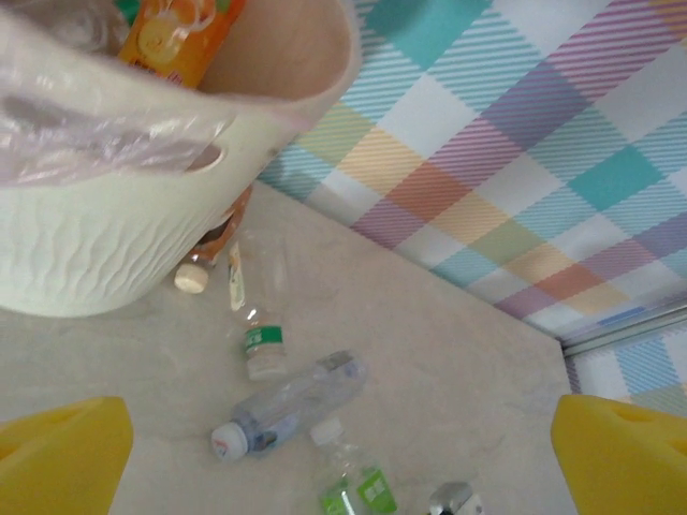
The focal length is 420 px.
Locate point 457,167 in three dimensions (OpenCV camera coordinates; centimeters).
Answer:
(16.1, -12.2, 56.3)

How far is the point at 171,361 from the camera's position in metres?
0.409

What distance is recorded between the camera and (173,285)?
446mm

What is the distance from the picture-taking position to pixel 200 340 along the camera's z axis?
1.432 feet

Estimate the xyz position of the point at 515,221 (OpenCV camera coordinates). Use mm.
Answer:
(271, -57, 637)

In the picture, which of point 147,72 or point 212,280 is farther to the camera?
point 212,280

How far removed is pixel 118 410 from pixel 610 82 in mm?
550

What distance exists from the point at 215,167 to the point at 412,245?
51.0cm

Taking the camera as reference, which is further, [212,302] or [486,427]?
[486,427]

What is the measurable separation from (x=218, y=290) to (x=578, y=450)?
43.2 centimetres

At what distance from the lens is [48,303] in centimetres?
34.0

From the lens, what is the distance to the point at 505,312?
83.9cm

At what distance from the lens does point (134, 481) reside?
34.6 cm

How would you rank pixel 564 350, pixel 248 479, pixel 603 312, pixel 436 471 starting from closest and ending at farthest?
pixel 248 479, pixel 436 471, pixel 603 312, pixel 564 350

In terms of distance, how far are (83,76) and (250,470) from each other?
37.3 centimetres

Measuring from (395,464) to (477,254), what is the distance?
362 mm

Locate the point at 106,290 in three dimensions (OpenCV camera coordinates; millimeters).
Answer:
(-187, 25, 340)

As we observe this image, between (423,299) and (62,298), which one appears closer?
(62,298)

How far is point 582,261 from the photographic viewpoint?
70.0 cm

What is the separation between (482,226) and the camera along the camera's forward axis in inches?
25.62

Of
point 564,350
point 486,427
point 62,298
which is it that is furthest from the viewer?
point 564,350

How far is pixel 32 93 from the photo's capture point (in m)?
0.143

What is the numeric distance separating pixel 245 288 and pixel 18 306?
195mm
